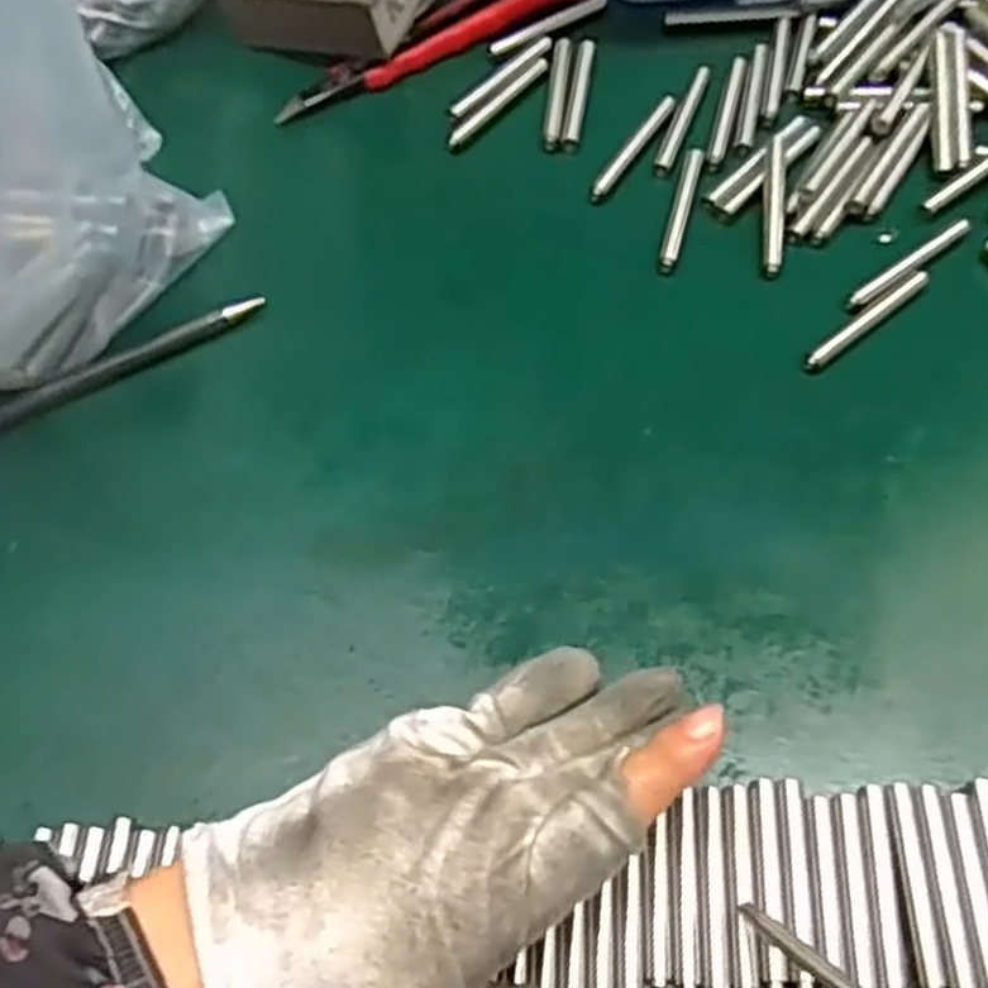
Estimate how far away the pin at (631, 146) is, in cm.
40.4
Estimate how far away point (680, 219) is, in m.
0.39
